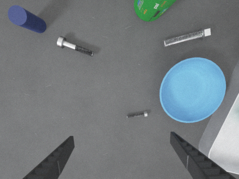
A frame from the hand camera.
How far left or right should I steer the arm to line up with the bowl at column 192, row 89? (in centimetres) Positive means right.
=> 14.1
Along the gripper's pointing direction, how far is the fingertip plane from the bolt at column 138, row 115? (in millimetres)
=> 116
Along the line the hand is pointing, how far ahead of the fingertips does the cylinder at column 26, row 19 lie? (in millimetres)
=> 68
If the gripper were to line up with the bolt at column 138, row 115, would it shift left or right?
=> right
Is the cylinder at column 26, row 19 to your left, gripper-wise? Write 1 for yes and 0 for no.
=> 1
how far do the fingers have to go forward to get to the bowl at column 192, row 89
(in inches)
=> 4.8
